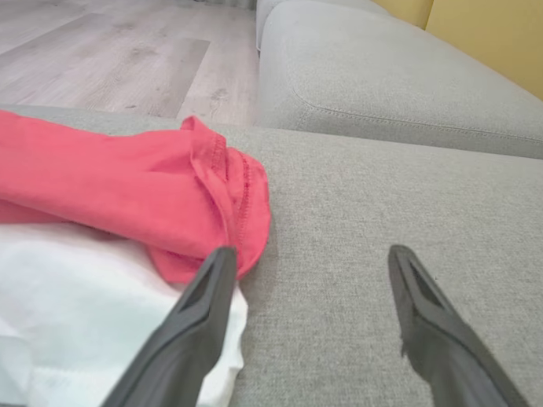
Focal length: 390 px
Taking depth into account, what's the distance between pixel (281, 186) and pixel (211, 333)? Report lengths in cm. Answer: 18.4 cm
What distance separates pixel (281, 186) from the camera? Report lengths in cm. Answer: 25.9 cm
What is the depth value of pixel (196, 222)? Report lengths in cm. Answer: 16.6 cm
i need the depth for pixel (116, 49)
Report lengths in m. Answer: 1.836 m
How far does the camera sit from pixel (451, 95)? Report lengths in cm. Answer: 61.6 cm
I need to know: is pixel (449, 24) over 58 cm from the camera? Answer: yes
